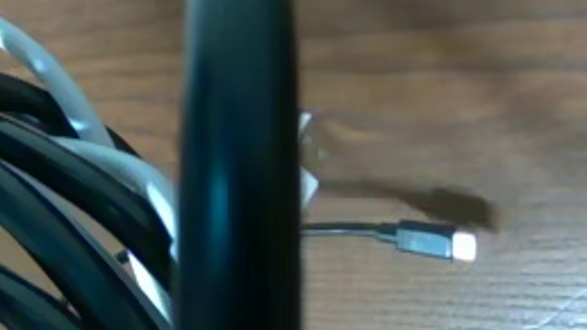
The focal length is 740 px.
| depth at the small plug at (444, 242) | 24.8 centimetres |
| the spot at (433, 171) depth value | 25.0 centimetres |
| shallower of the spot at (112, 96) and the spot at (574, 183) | the spot at (574, 183) |
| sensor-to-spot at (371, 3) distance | 25.9 centimetres |
